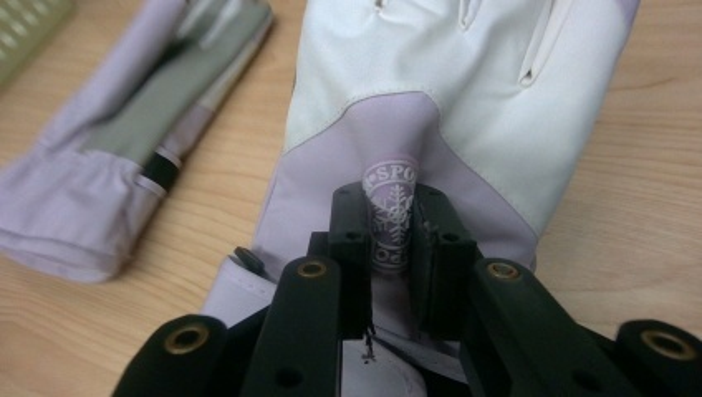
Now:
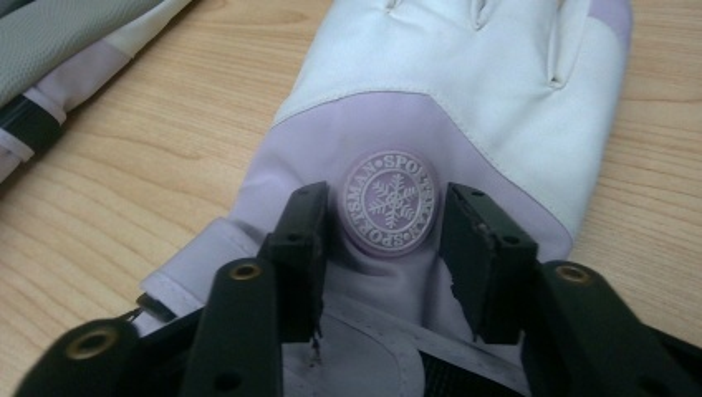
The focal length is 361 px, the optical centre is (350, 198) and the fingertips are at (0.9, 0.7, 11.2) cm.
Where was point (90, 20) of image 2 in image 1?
[188, 91]
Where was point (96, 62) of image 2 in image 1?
[194, 119]
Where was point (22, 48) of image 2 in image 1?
[150, 120]
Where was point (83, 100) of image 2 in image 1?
[189, 148]
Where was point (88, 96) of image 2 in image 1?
[191, 145]
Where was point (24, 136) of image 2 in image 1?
[159, 181]
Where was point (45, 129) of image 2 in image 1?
[170, 174]
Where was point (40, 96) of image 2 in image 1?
[165, 151]
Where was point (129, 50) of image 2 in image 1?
[212, 106]
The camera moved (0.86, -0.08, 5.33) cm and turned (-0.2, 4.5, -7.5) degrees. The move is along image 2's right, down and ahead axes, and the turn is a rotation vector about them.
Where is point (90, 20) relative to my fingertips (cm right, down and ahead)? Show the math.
Match in image 1: (188, 91)
Lens distortion: small
Corrected for the turn = (188, 91) rotated by (0.2, -4.5, 7.5) degrees = (169, 63)
Parallax in x = 169 - 90 = 79 px
Pixels from centre = 169 - 350 = -181 px
Depth = (focal length · move right - pixels from centre · move ahead) / parallax = (361 · 0.86 - (-181) · 5.33) / 79 = (310.46 - (-964.73)) / 79 = 1275.19 / 79 = 16.1 cm
Right of the camera ≈ -11.7 cm
Down from the camera ≈ -8.1 cm
Offset = (right, down, depth) - fingertips = (-11.7, -8.1, 16.1) - (0.9, 0.7, 11.2) = (-12.6, -8.8, 4.9) cm
Between the fingers? no
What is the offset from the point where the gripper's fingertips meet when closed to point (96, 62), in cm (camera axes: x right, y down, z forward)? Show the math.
Match in image 1: (194, 119)
Lens distortion: small
Corrected for the turn = (194, 119) rotated by (0.2, -4.5, 7.5) degrees = (171, 92)
Parallax in x = 171 - 96 = 75 px
Pixels from centre = 171 - 350 = -179 px
Depth = (focal length · move right - pixels from centre · move ahead) / parallax = (361 · 0.86 - (-179) · 5.33) / 75 = (310.46 - (-954.07)) / 75 = 1264.53 / 75 = 16.9 cm
Right of the camera = (x - centre x) · depth / focal length = (96 - 350) · 16.9 / 361 = -11.9 cm
Down from the camera = (y - centre y) · depth / focal length = (62 - 198) · 16.9 / 361 = -6.4 cm
Offset = (right, down, depth) - fingertips = (-11.9, -6.4, 16.9) - (0.9, 0.7, 11.2) = (-12.8, -7.1, 5.7) cm
Between the fingers? no
